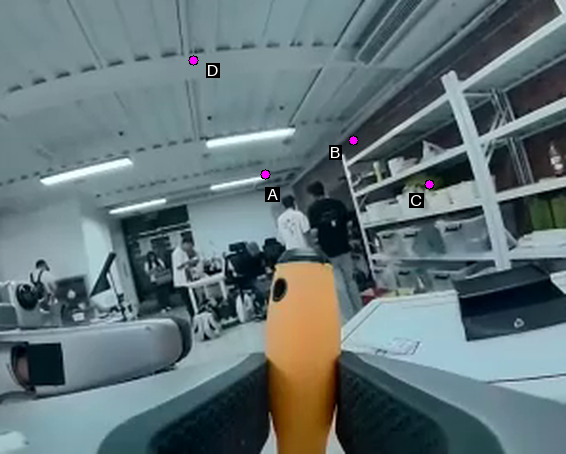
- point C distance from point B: 2.29 m
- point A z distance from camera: 5.60 m
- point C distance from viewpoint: 2.60 m
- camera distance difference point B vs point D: 2.30 m
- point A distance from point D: 3.35 m
